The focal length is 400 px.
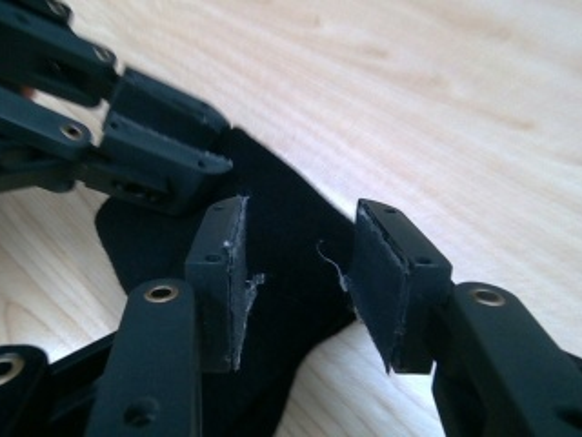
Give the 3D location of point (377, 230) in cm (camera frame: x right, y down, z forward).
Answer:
(1.9, 0.3, 8.8)

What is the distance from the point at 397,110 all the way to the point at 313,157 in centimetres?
5.4

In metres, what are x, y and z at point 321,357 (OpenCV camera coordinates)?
(0.010, 0.049, 0.139)

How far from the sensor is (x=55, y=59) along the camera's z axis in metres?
0.125

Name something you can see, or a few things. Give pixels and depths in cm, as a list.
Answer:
- cloth [284, 237]: 13.3 cm

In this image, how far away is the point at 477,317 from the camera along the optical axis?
0.214 ft

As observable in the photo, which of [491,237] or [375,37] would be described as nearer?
[491,237]

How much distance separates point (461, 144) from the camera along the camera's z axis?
192mm

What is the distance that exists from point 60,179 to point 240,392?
0.077m

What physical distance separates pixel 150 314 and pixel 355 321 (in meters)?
0.095

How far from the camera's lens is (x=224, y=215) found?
0.086 meters

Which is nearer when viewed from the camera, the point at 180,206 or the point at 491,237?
the point at 180,206

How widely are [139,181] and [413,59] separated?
0.178 metres

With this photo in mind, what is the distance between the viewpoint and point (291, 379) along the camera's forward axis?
13.0 cm

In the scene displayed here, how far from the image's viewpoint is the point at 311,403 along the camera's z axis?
0.429 feet

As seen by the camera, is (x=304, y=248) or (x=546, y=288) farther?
(x=546, y=288)

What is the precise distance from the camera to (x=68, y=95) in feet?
0.433

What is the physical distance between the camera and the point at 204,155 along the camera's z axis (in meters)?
0.110
